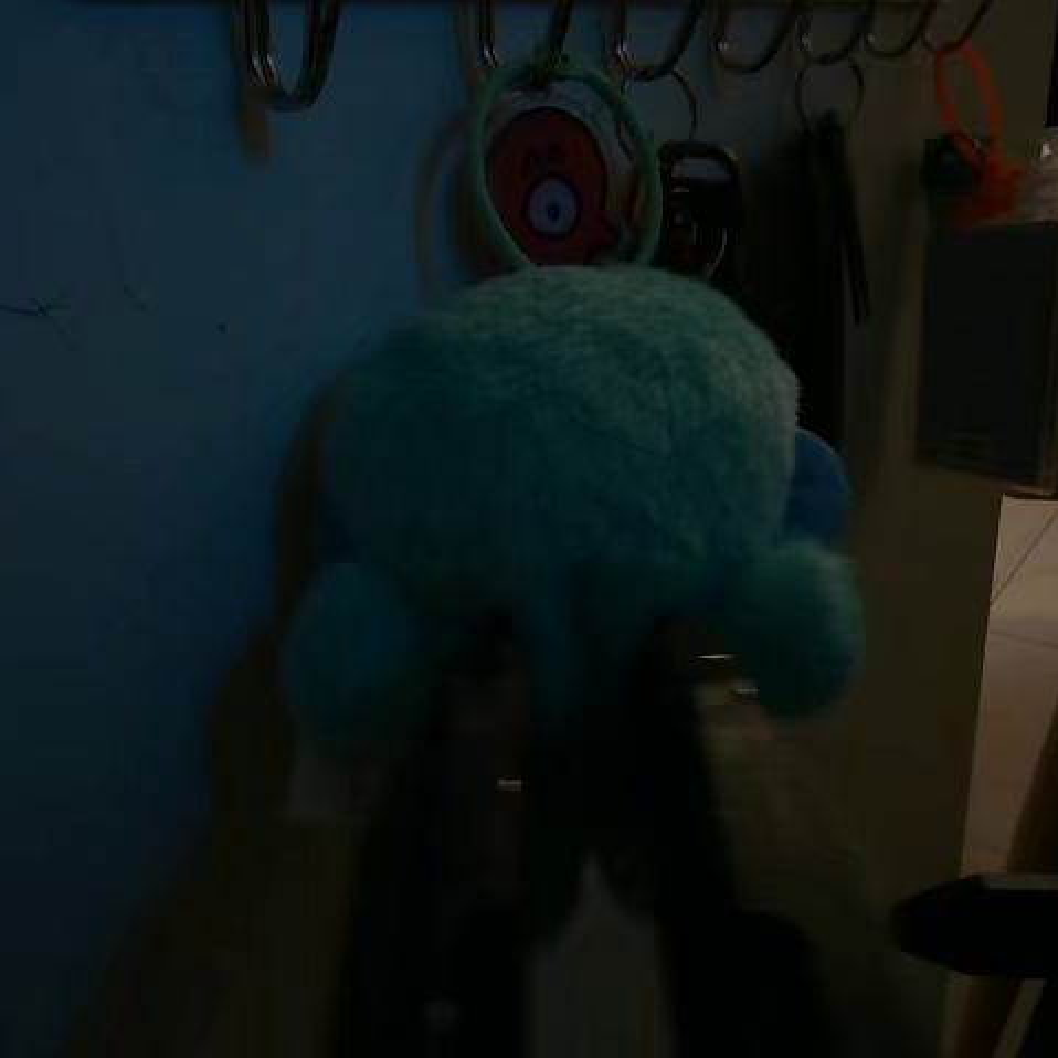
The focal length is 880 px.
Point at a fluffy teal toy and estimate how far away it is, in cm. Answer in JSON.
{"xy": [568, 456], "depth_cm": 10.5}
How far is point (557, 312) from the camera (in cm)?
11.8
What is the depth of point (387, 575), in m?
0.113
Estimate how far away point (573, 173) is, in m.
0.189
